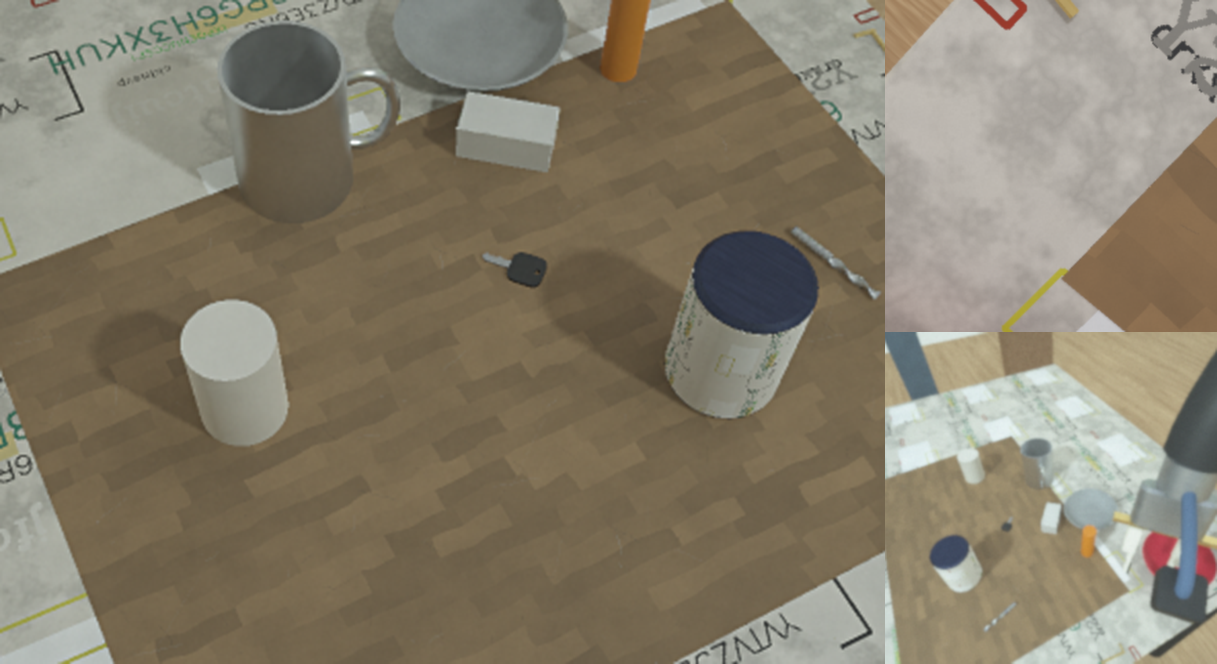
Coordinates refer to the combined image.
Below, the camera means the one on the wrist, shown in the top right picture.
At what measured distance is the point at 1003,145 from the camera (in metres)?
0.28

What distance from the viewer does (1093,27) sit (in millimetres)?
271

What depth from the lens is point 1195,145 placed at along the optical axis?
283 mm

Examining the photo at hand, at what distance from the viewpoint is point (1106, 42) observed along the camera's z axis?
0.27 metres

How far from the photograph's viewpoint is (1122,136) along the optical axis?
0.28 m

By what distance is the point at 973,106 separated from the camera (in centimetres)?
27.8
